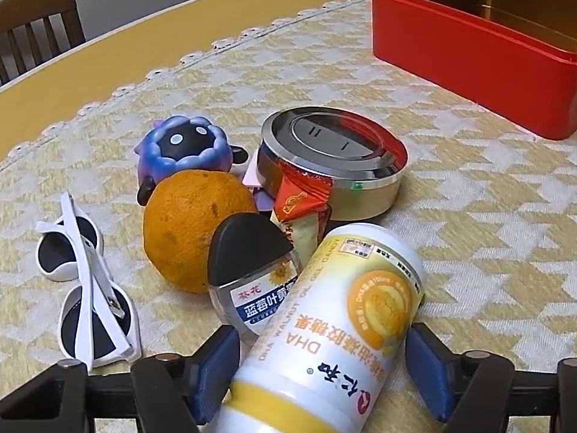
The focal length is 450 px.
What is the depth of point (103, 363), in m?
0.168
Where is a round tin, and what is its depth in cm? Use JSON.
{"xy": [336, 161], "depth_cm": 20.0}
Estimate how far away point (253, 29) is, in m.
0.407
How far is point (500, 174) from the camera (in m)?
0.243
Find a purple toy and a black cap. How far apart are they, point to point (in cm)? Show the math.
Purple toy: at (190, 149), depth ≈ 20.8 cm
Black cap: at (243, 247), depth ≈ 16.0 cm
Offset across the image ≈ 5.7 cm
Depth offset = 20.8 - 16.0 = 4.8 cm
Distance = √(offset across the image² + depth offset²) = √(5.7² + 4.8²) = 7.5 cm
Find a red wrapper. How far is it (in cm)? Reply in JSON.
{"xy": [300, 194], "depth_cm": 18.5}
